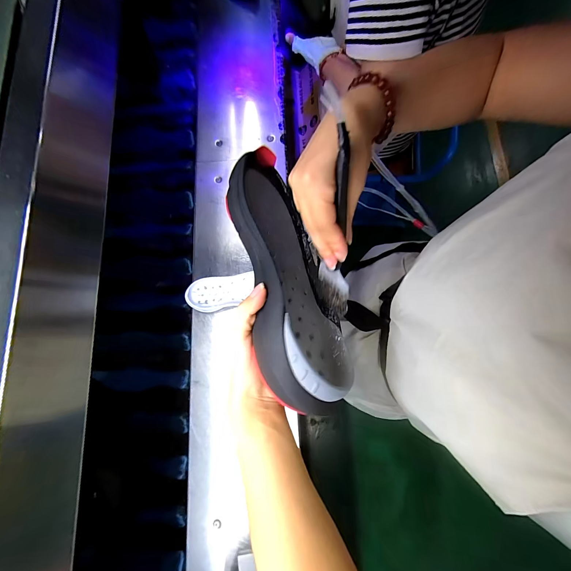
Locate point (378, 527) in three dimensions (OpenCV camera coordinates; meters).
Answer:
(0.381, 0.996, 1.149)

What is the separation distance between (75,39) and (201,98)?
26.5 centimetres

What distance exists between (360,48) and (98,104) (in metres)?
0.60

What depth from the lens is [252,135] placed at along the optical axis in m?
0.73

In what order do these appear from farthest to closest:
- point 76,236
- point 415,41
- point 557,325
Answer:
point 76,236 → point 415,41 → point 557,325

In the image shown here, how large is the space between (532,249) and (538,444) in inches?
4.13

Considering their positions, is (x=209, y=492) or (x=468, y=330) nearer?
(x=468, y=330)

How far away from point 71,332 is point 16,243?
40.5cm

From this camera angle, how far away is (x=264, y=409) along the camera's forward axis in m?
0.25

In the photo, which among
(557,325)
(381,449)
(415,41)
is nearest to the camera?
(557,325)

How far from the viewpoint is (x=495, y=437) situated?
0.551ft

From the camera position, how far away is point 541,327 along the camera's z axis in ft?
0.47

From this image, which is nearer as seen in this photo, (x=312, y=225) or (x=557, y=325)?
(x=557, y=325)

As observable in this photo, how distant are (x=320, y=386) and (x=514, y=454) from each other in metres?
0.12

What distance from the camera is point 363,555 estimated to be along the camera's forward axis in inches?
45.41

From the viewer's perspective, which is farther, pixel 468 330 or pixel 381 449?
pixel 381 449

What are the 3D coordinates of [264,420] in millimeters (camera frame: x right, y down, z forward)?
(-18, 119, 246)

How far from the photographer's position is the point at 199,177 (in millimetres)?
706

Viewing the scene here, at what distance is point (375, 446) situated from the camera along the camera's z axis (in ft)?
4.23

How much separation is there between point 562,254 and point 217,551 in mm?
727

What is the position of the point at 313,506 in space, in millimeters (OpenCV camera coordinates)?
(23, 180, 227)

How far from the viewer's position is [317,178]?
21.5 centimetres

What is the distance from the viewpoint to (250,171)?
0.34 m
